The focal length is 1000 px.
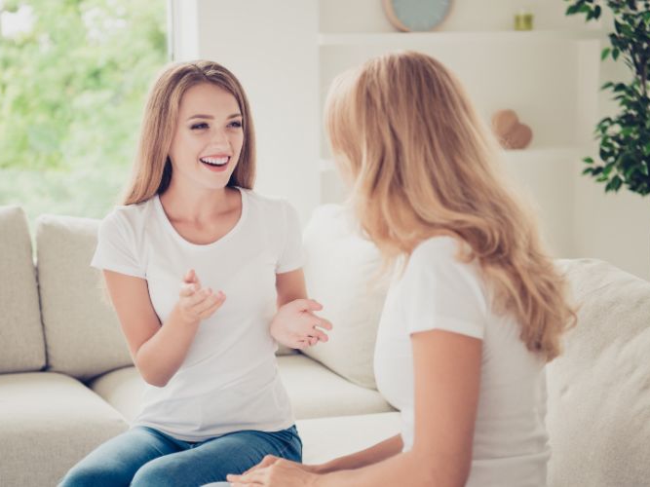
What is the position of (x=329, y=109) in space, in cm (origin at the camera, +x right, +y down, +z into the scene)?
(1, -19, 139)

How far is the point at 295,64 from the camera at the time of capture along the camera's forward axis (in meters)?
3.77

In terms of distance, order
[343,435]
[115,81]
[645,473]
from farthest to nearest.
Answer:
[115,81] > [343,435] > [645,473]

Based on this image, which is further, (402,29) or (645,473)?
(402,29)

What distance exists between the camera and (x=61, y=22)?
149 inches

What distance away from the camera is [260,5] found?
12.1 feet

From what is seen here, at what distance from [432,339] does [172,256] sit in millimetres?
822

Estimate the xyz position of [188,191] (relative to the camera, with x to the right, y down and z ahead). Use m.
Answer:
(-0.27, -0.10, 2.01)

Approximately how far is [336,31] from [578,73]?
1083mm

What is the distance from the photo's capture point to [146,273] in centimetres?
192

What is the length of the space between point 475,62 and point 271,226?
234cm

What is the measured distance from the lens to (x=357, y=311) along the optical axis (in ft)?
9.14

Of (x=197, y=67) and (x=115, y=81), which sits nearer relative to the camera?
(x=197, y=67)

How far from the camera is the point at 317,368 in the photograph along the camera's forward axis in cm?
302

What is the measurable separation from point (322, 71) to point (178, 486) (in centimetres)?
255

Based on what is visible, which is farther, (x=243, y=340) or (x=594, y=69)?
(x=594, y=69)

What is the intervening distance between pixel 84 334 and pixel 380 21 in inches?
69.4

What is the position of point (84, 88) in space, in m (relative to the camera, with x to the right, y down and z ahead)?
(-0.93, -0.60, 3.85)

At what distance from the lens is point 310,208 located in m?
3.85

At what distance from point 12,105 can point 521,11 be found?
2068 mm

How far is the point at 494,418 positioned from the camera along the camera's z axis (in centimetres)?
132

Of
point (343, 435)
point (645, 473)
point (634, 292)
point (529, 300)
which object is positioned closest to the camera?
point (529, 300)

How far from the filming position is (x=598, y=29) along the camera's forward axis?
412cm
